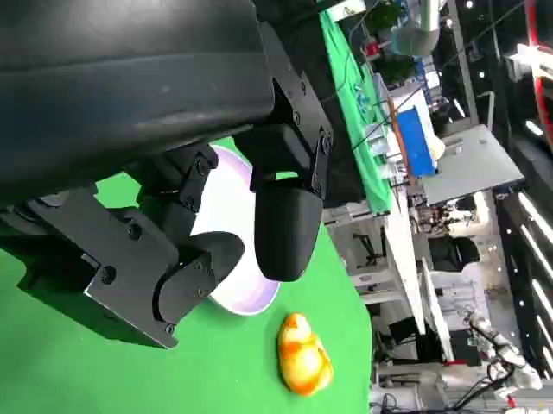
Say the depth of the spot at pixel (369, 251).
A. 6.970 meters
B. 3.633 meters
B
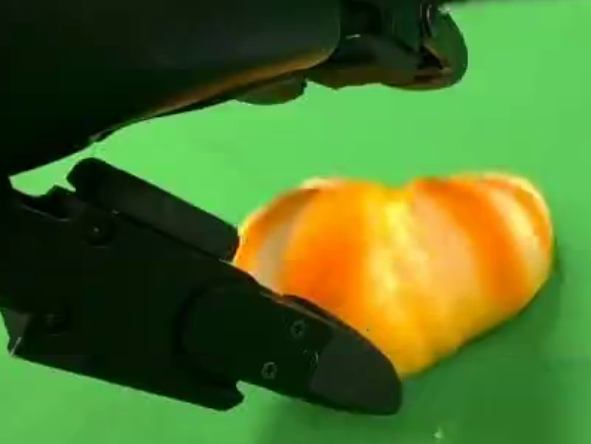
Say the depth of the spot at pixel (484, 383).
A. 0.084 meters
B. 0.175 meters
B
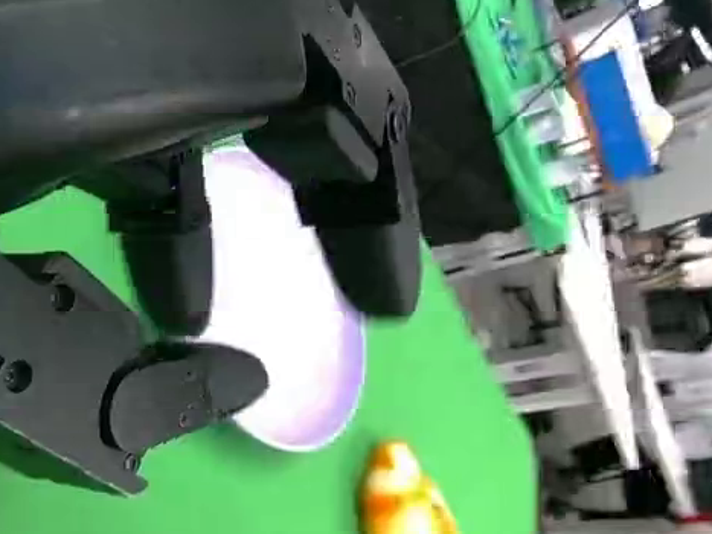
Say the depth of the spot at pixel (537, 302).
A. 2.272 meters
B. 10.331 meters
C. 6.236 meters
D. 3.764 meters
D
